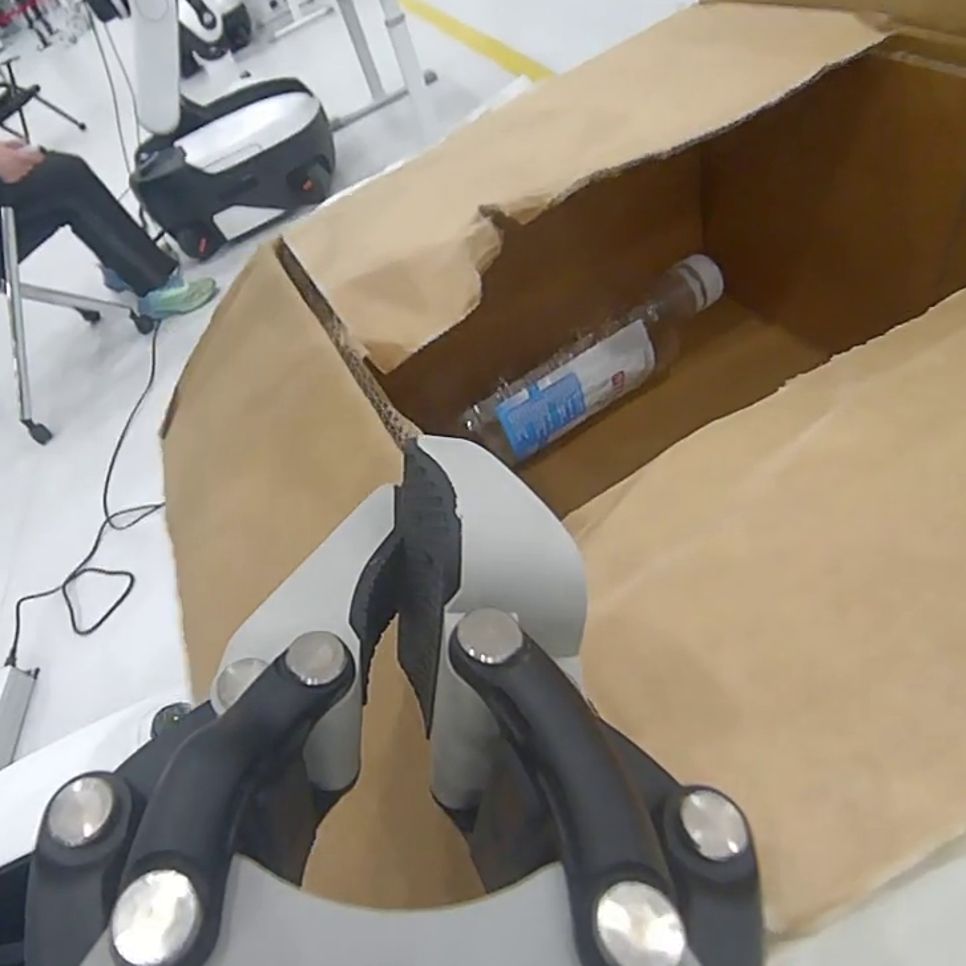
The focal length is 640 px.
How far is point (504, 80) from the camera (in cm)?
226.4
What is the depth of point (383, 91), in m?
2.46
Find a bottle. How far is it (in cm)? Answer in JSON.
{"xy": [528, 413], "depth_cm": 34.2}
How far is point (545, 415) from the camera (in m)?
0.34
